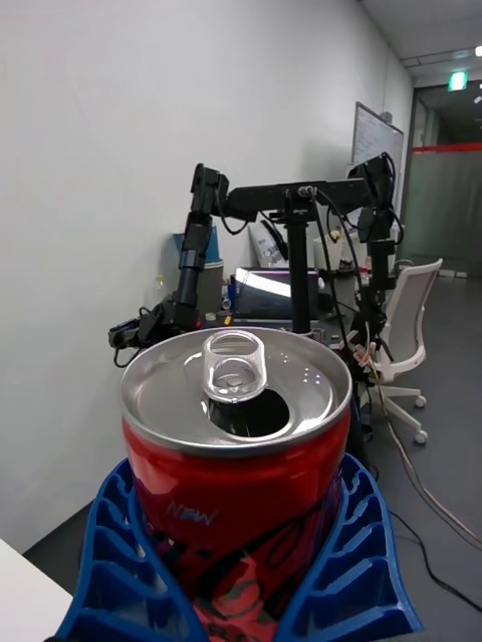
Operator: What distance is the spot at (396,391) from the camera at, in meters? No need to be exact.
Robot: About 2.4 meters.
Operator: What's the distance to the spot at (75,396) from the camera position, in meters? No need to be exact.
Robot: About 1.5 meters.
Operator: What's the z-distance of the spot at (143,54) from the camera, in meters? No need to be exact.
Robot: About 1.5 meters.
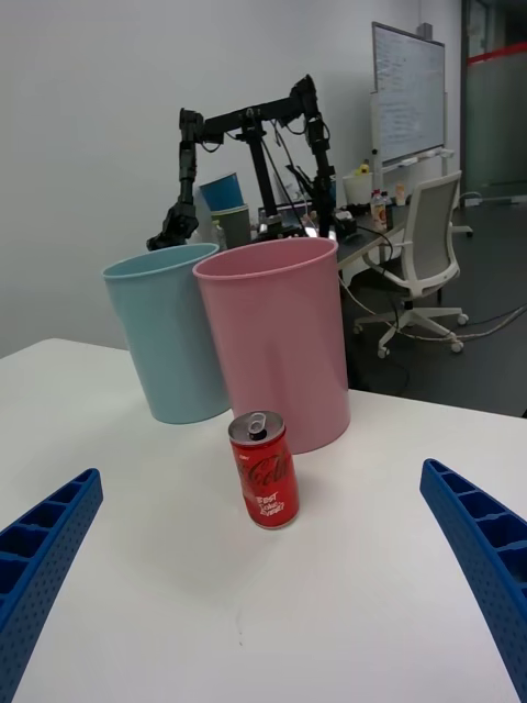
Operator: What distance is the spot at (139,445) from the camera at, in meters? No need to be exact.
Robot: About 0.6 meters.
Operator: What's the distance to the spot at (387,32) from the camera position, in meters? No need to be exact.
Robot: About 3.0 meters.
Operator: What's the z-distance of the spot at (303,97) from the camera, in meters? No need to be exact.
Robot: About 1.0 meters.
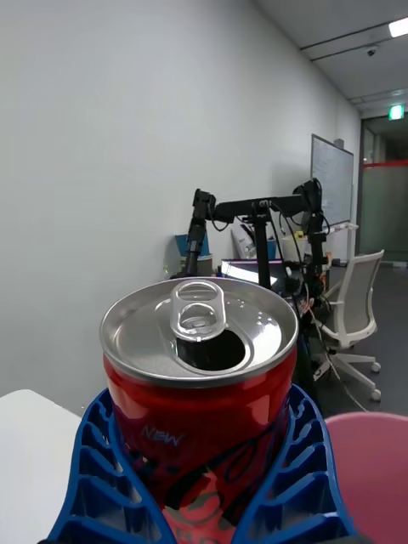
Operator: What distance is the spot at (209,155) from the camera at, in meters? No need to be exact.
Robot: About 2.3 meters.
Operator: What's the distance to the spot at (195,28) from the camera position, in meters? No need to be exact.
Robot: About 2.1 meters.
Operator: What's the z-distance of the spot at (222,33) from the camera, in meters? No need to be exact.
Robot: About 2.3 meters.
